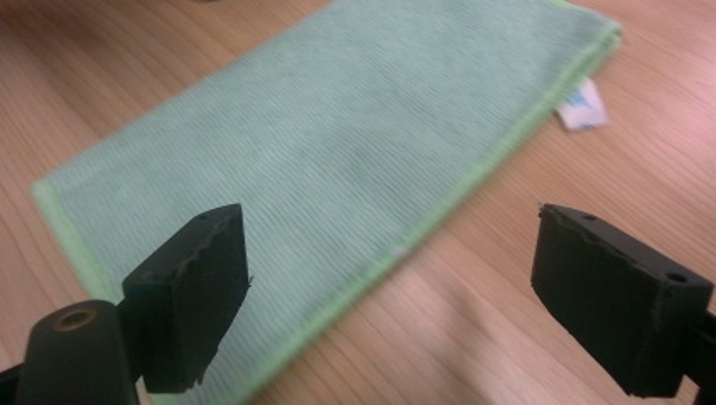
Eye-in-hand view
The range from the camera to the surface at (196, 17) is 20 cm.
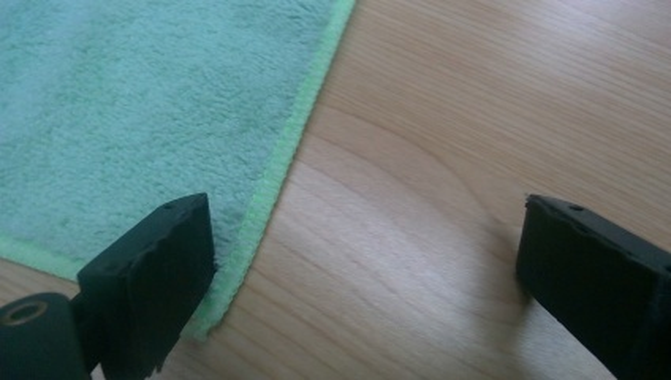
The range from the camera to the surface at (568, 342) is 9 cm.
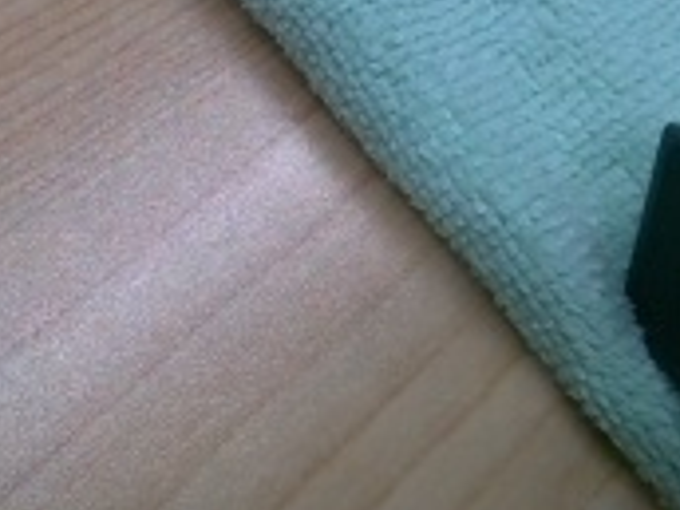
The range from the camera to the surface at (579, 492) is 10 cm.
